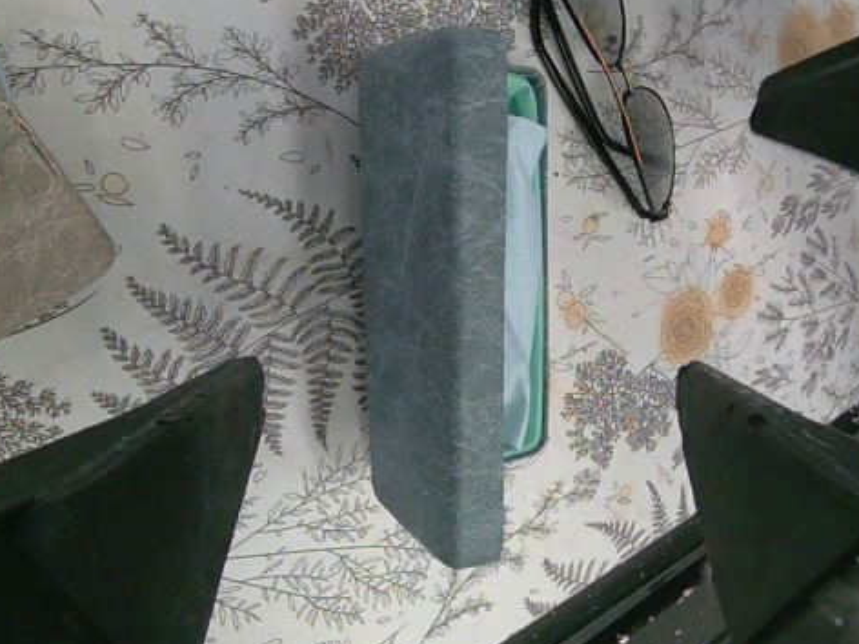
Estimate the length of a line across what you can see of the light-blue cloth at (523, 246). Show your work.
True size ≈ 13.1 cm
Opposite edges: (519, 448), (527, 119)
Size in pixels = √((527 - 519)² + (448 - 119)²) = 329 px
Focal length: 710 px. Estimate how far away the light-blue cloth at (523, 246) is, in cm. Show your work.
Depth = focal length × true size / size in pixels = 710 × 13.1 / 329 = 28.3 cm
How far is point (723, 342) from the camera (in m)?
0.391
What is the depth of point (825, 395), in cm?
45.3
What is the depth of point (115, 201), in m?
0.223
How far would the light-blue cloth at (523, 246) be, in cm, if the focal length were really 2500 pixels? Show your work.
Depth = focal length × true size / size in pixels = 2500 × 13.1 / 329 = 99.5 cm
